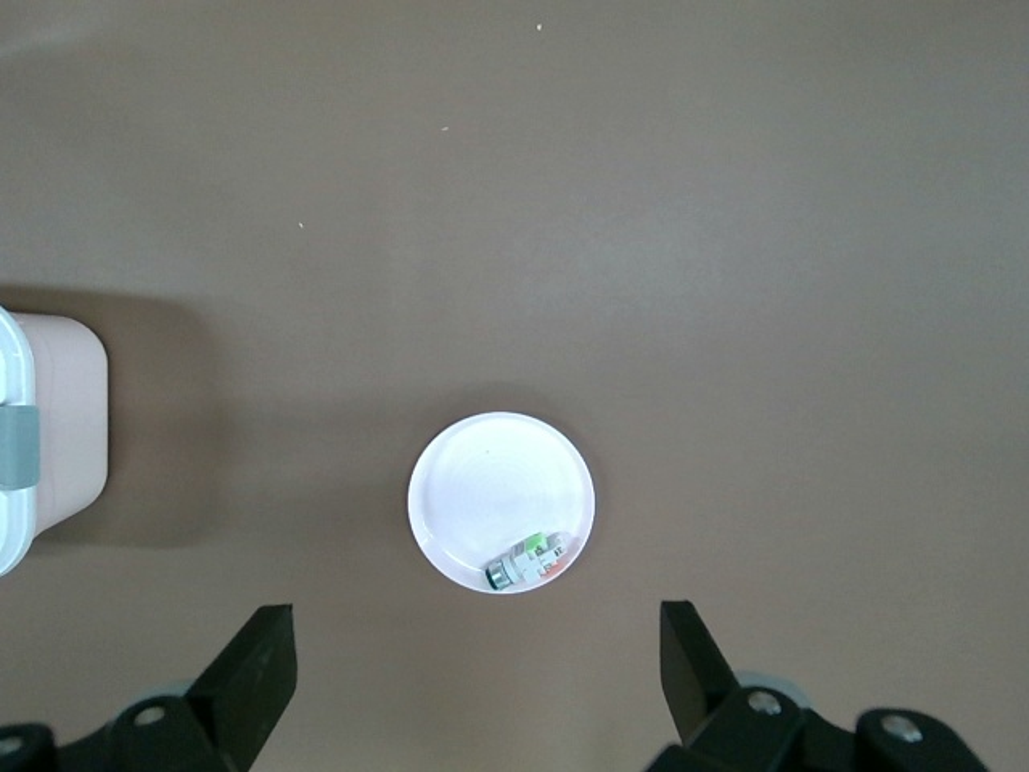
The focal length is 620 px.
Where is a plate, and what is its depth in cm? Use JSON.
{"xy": [502, 478], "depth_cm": 62.8}
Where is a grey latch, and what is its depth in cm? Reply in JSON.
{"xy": [20, 418], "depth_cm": 47.4}
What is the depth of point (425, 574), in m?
0.64
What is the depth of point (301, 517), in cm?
63.6
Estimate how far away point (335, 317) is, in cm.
61.6
